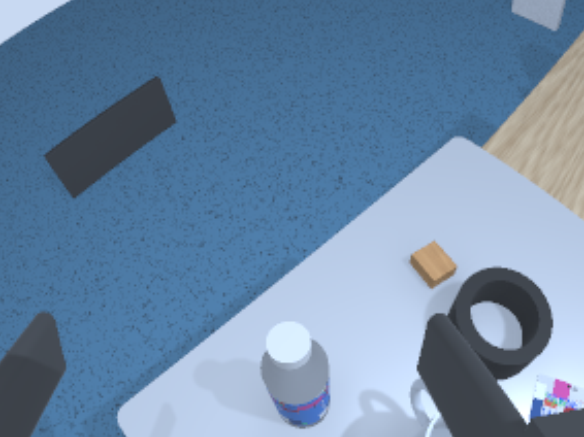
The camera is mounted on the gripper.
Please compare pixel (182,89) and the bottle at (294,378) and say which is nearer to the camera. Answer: The bottle at (294,378) is the nearer one.
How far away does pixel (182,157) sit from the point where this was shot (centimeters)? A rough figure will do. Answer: Somewhere near 187 cm.
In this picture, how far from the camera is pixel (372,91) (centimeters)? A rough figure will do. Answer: Roughly 204 cm.
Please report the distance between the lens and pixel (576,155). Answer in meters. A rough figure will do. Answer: The camera is 0.59 m from pixel (576,155).
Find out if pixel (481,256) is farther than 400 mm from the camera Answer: yep
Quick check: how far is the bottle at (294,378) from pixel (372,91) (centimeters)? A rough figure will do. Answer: Around 193 cm, point to point.
